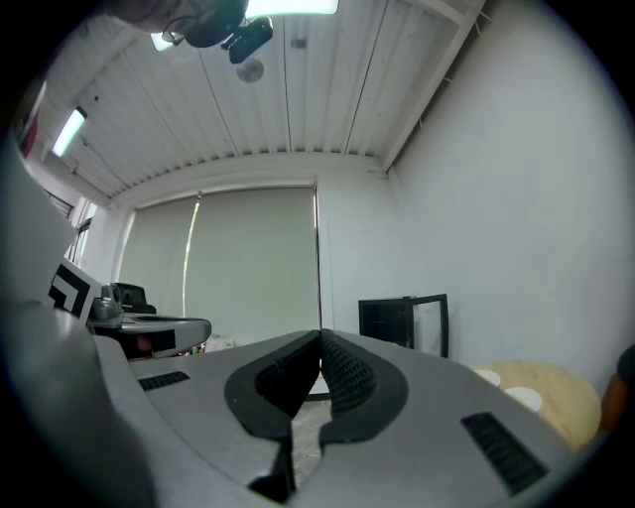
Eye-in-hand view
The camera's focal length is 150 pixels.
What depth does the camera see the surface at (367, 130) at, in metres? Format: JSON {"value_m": 1.5}
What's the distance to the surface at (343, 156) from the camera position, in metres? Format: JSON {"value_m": 1.9}
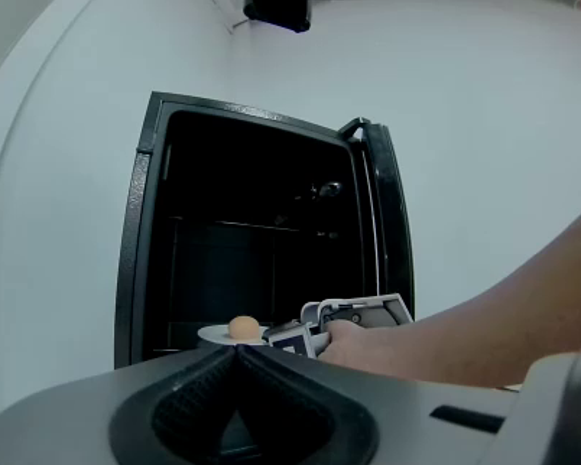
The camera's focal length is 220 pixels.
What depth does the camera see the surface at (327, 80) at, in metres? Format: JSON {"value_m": 1.0}
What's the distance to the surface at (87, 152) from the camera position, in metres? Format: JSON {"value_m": 0.4}
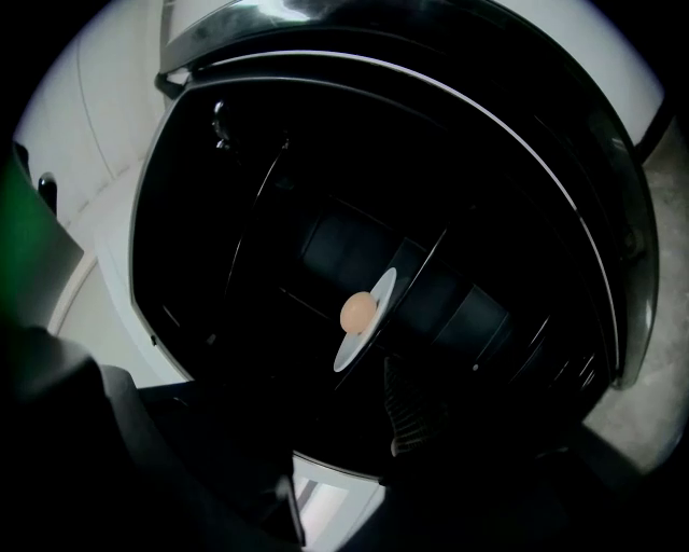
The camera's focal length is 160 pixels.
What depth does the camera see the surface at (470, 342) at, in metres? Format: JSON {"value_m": 0.4}
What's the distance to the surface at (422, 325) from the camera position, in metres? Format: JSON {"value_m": 0.4}
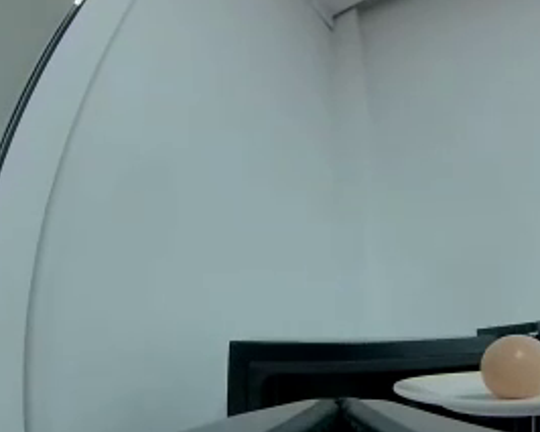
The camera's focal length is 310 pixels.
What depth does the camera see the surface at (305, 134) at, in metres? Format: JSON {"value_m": 1.2}
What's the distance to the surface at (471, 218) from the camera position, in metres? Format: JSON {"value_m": 0.9}
